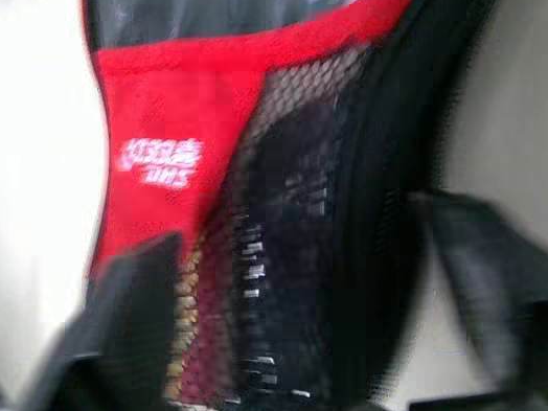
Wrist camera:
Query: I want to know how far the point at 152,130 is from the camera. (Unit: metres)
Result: 0.134
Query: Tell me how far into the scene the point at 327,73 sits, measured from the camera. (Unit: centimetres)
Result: 10.2
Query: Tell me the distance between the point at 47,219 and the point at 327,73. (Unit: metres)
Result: 0.160
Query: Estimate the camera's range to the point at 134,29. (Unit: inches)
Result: 5.8
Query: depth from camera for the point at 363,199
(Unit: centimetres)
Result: 9.7
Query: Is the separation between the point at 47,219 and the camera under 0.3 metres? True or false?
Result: true
